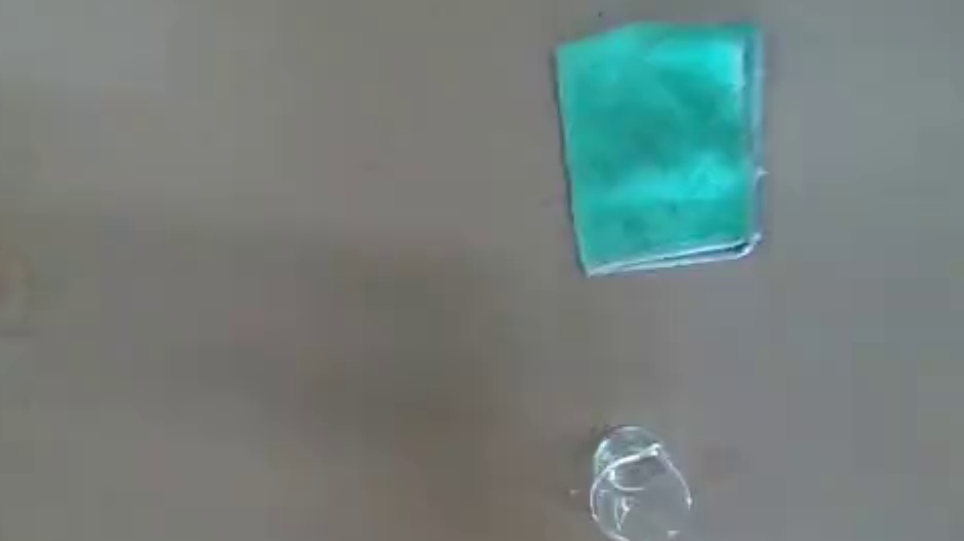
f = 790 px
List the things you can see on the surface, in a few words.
A folded cloth-like item and a clear cup
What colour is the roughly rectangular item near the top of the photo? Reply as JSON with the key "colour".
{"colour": "teal green"}
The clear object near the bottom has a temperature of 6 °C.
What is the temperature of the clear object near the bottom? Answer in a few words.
6 °C
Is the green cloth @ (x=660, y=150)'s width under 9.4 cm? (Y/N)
N
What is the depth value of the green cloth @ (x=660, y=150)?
Roughly 48.7 cm.
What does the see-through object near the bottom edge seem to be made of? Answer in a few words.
Clear glass or plastic
